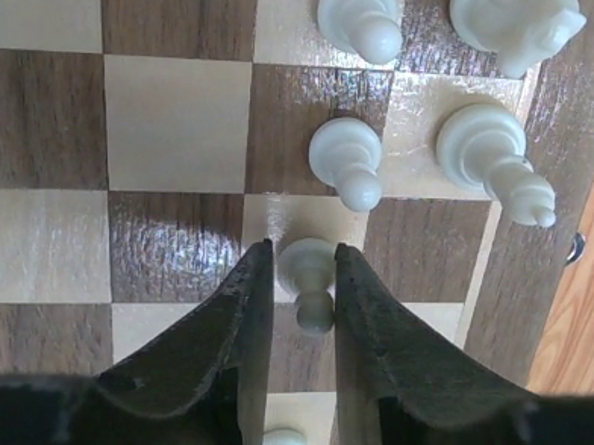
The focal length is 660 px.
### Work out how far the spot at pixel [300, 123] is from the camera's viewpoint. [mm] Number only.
140

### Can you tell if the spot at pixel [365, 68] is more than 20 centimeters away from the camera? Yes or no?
no

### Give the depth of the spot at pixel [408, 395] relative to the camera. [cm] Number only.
7.0

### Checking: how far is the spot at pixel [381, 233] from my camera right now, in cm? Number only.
15.8

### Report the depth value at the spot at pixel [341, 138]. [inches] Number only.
5.4

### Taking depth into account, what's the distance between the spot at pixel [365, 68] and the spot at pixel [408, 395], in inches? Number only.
3.3

